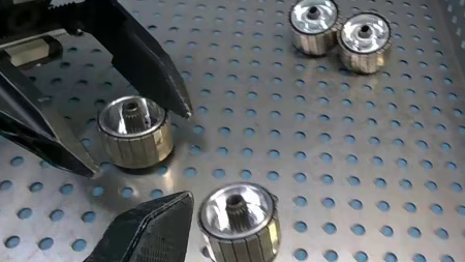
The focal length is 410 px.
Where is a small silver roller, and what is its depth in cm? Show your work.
Position in the image: (313, 16)
Edge pixels: (291, 25), (338, 25)
Size in pixels = 338 − 291 = 47 px
Physical size ≈ 3.1 cm
Depth = focal length × physical size / size in pixels = 410 × 3.1 / 47 = 27.0 cm
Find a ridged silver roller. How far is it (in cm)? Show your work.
Position in the image: (240, 225)
Edge pixels: (204, 234), (278, 223)
Size in pixels = √((278 − 204)² + (234 − 223)²) = 75 px
Physical size ≈ 3.4 cm
Depth = focal length × physical size / size in pixels = 410 × 3.4 / 75 = 18.6 cm
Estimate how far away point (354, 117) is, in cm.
25.2
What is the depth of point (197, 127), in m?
0.238
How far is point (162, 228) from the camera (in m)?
0.083
